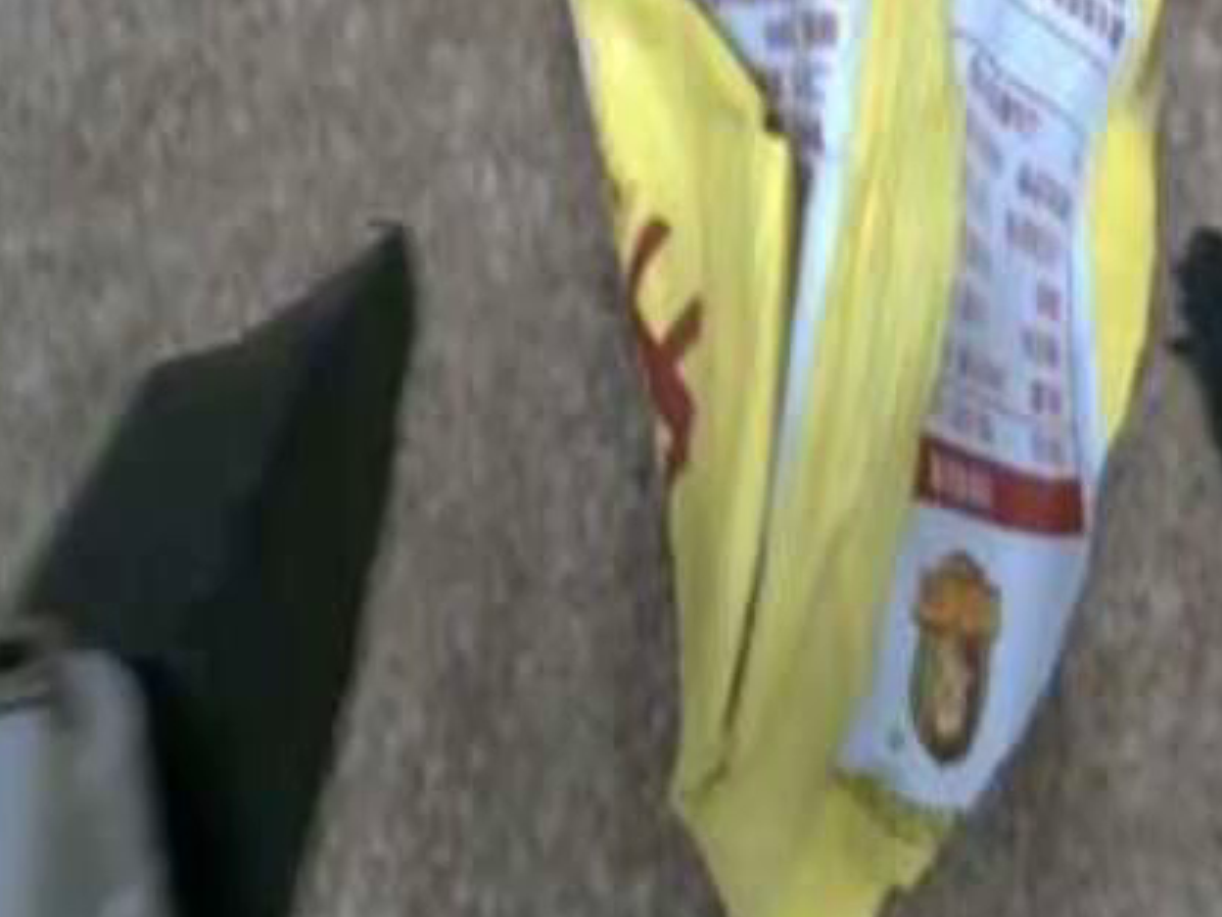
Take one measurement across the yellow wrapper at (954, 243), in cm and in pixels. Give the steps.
Physical size ~ 5.1 cm
Opposite edges: (614, 210), (1152, 263)
Apparent size = sqrt((1152 - 614)**2 + (263 - 210)**2) = 541 px
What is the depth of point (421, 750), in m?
0.143
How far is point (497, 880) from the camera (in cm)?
14.1
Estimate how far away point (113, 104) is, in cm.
15.4
